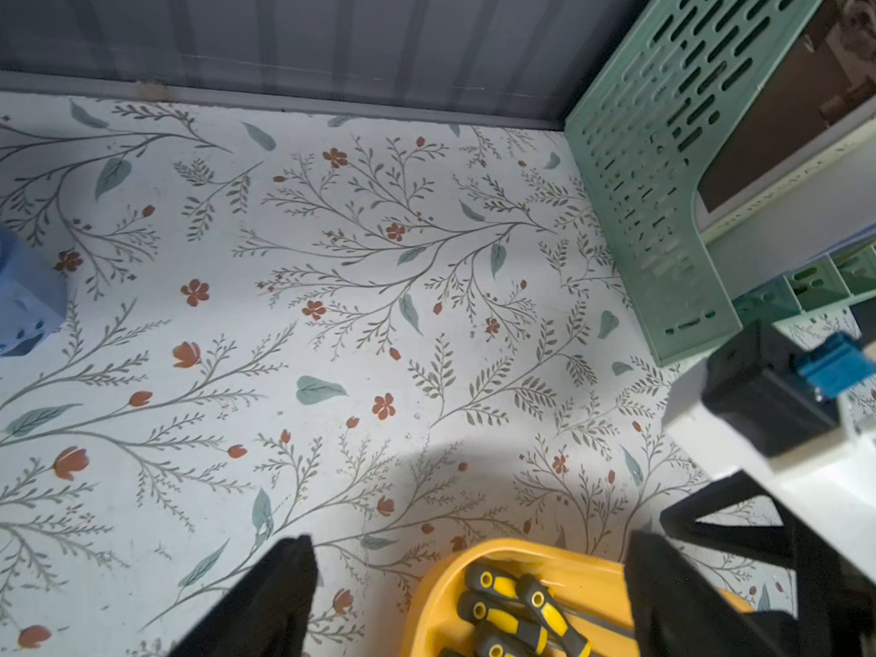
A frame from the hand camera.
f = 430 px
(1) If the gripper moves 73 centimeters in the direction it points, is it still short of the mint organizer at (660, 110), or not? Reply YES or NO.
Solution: NO.
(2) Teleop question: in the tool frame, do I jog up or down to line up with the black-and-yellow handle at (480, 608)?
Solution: Down.
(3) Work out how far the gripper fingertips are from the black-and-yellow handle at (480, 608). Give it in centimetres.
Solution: Around 20.8 centimeters.
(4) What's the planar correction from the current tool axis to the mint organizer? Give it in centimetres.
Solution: 16.1 centimeters right, 6.6 centimeters up.
